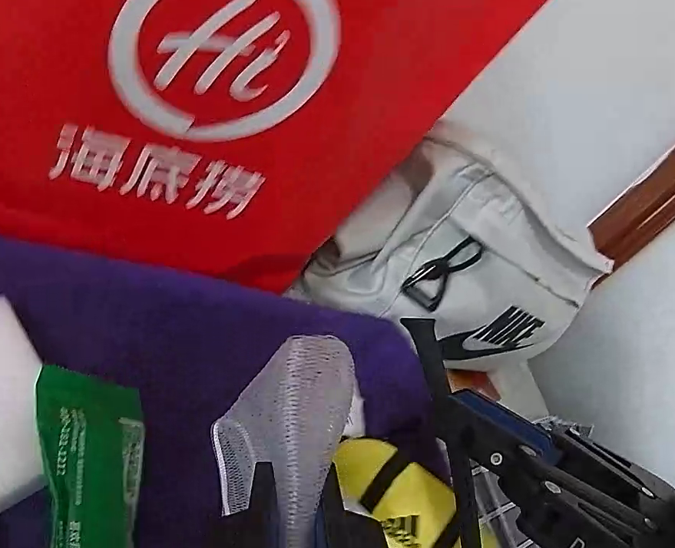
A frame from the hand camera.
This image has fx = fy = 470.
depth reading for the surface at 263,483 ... 11 cm
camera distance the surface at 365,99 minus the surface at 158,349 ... -3 cm
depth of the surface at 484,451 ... 18 cm
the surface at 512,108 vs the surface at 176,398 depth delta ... 18 cm
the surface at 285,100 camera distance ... 19 cm
